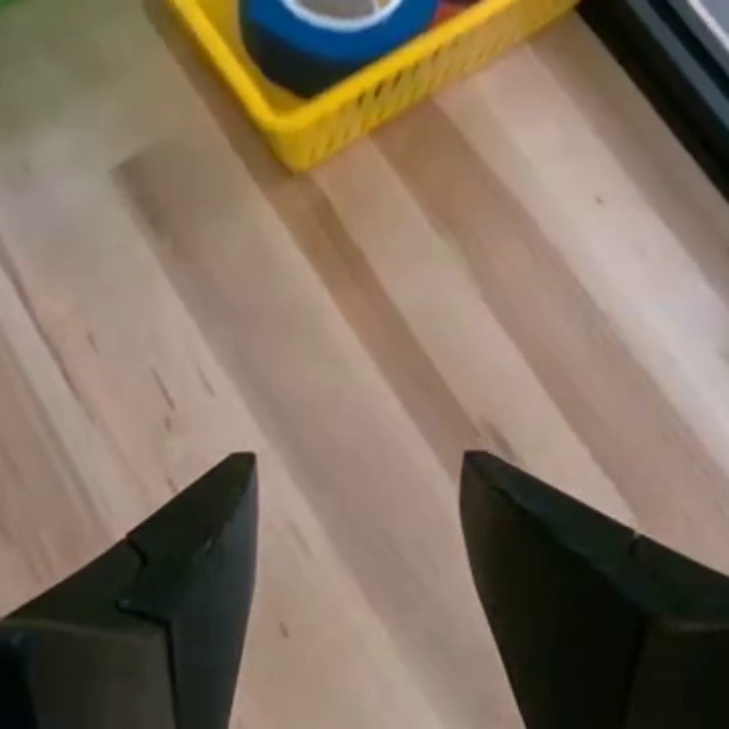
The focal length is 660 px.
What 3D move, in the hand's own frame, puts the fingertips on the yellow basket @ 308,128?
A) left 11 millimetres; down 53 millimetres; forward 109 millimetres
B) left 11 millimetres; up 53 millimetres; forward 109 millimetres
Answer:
B)
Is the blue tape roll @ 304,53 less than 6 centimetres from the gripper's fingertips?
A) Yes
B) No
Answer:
B)
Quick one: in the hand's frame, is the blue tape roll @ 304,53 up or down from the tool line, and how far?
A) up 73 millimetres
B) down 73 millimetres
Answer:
A)
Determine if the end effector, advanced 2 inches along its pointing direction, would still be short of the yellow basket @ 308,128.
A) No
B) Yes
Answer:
B)
